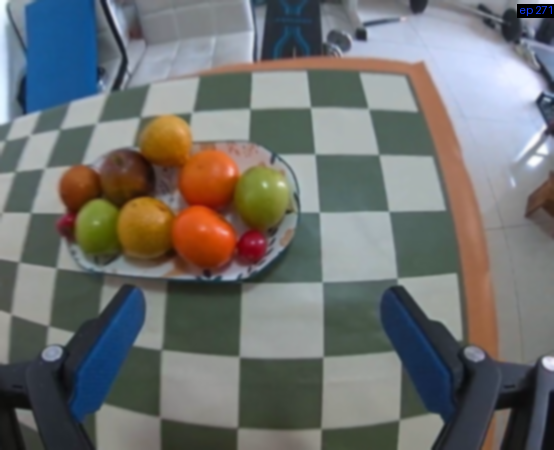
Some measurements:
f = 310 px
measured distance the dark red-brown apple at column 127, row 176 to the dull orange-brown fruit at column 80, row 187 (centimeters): 6
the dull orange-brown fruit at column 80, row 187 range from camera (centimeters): 29
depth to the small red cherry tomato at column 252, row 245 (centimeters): 29
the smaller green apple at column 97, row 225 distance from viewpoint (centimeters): 28
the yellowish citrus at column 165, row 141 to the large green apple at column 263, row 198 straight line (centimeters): 12
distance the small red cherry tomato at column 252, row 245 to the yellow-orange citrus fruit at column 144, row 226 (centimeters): 10
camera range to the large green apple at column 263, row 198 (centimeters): 28
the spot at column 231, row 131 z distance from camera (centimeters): 38
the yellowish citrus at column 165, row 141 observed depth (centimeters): 29
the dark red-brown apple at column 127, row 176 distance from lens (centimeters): 29
